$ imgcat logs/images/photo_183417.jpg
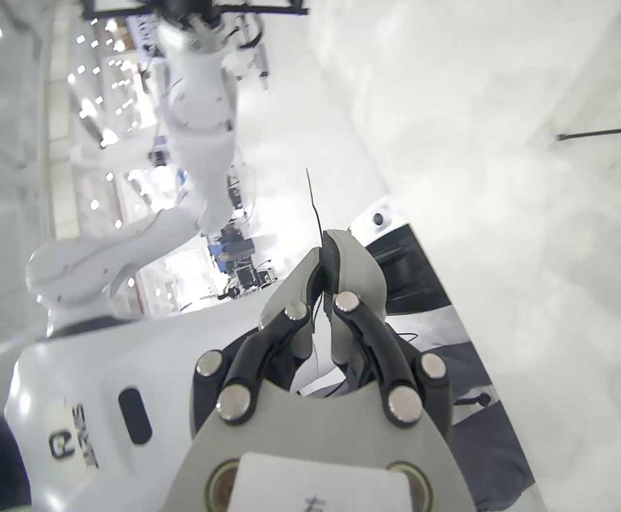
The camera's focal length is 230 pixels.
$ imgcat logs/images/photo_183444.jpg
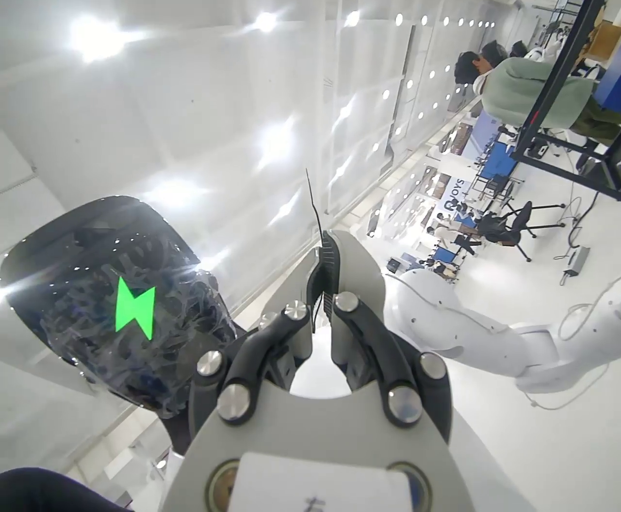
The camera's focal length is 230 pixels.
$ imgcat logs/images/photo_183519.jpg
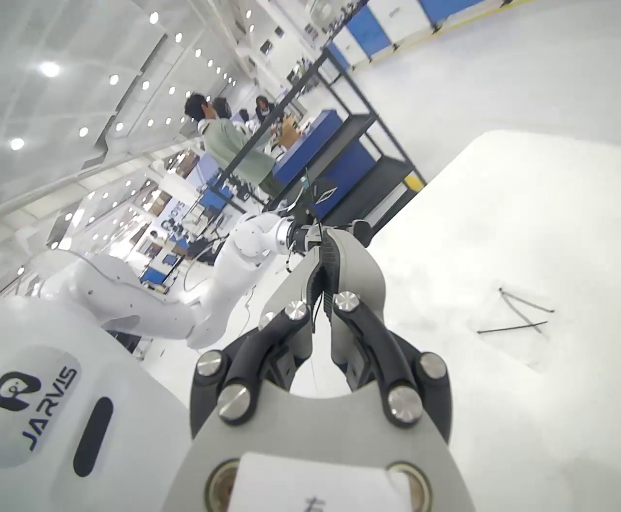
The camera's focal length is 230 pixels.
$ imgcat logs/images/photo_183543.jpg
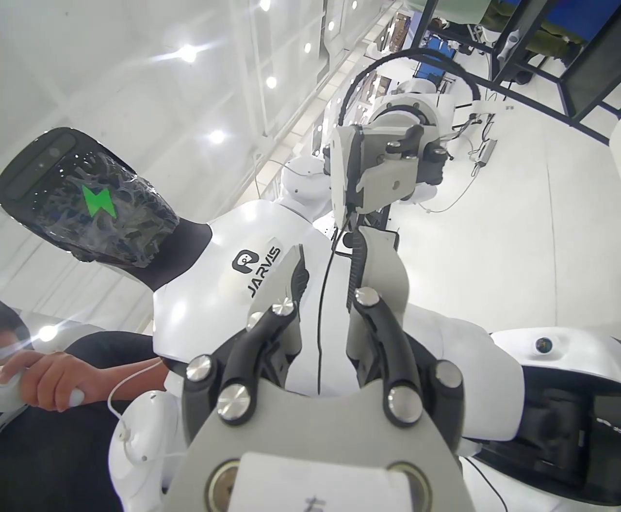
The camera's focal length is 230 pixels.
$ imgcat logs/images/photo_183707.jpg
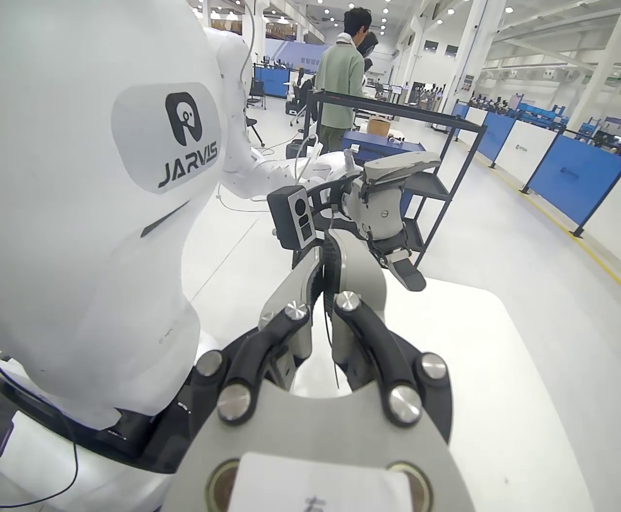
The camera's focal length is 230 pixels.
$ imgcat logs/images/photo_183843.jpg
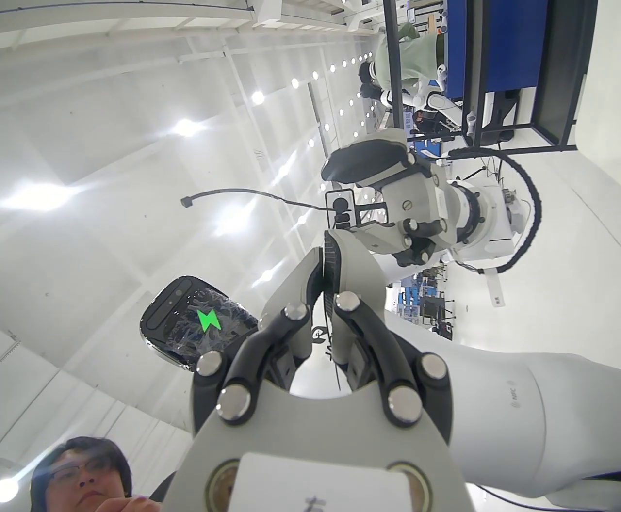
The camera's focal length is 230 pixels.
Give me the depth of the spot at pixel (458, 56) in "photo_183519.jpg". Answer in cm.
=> 253.6 cm
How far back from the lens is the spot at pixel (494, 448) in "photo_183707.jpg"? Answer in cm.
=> 40.1 cm
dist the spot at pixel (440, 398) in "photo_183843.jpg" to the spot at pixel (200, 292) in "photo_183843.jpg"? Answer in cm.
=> 49.1 cm
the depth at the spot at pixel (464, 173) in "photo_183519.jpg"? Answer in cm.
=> 60.0 cm
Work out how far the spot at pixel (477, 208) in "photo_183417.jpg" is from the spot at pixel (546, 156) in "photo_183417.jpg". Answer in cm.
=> 7.0 cm
